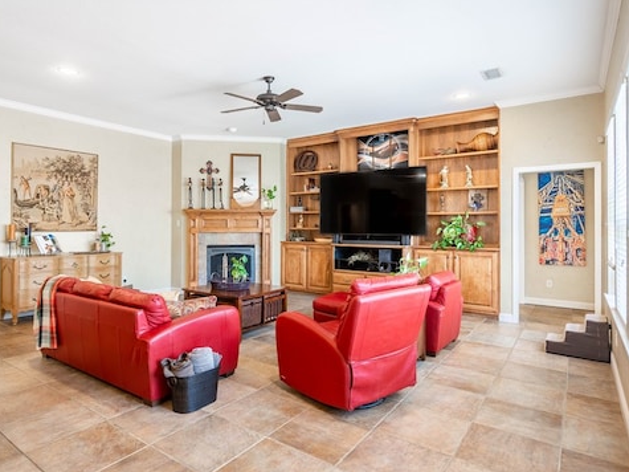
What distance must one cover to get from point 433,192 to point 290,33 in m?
3.71

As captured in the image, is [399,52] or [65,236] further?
[65,236]

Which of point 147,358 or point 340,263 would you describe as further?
point 340,263

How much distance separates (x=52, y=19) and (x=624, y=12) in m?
4.19

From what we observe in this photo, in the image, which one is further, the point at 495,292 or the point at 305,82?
the point at 495,292

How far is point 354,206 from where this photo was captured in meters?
6.50

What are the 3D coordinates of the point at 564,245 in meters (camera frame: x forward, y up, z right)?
(6.22, -0.14, 3.68)

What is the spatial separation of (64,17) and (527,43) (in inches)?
155

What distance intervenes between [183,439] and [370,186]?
4716 millimetres

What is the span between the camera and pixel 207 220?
7.07m

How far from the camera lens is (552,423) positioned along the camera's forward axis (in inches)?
109

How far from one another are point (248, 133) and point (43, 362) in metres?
4.79

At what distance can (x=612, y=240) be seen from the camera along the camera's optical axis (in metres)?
4.18

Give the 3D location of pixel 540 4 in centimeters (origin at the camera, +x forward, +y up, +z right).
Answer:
(307, 172, 167)

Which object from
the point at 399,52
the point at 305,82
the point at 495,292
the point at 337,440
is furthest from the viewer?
the point at 495,292

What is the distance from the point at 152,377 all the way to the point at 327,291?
4483 mm

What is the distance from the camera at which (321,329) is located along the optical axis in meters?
2.87

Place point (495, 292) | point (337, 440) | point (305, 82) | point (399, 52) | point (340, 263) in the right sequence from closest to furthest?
point (337, 440) < point (399, 52) < point (305, 82) < point (495, 292) < point (340, 263)

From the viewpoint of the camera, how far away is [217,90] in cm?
477

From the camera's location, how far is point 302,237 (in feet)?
25.0

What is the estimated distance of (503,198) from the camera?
5.45m

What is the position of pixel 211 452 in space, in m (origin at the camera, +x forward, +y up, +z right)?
(2.29, -1.22, -0.59)

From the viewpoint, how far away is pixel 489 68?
14.0 ft
